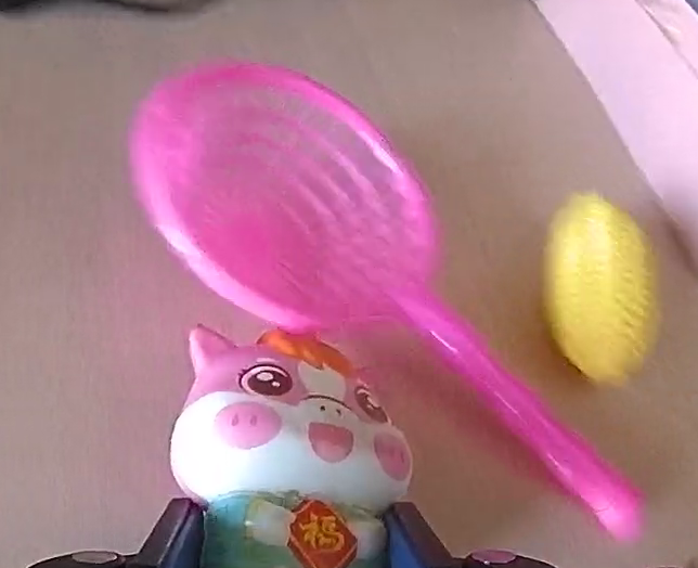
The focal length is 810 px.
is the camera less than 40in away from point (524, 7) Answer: yep
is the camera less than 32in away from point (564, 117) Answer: yep
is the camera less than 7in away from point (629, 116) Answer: nope
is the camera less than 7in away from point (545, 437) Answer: nope
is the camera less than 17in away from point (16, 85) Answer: yep
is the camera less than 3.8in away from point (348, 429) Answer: nope
